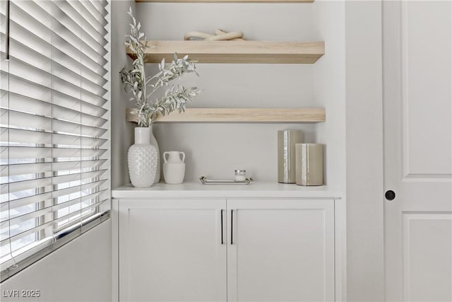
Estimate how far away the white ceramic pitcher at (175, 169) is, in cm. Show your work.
Endpoints: (174, 151), (174, 184)
Physical size ≈ 18.8 cm
Size in the image = 184 - 151 = 33 px
Focal length ≈ 360 px
Distance from the camera = focal length * physical size / size in the image = 360 * 18.8 / 33 = 205.1 cm
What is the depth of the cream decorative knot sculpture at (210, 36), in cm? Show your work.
Endpoints: (184, 35), (243, 35)
Physical size ≈ 33.7 cm
Size in the image = 243 - 184 = 59 px
Distance from the camera = focal length * physical size / size in the image = 360 * 33.7 / 59 = 205.6 cm
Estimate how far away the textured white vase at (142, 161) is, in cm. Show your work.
Endpoints: (142, 126), (142, 188)
Physical size ≈ 31.4 cm
Size in the image = 188 - 126 = 62 px
Distance from the camera = focal length * physical size / size in the image = 360 * 31.4 / 62 = 182.3 cm
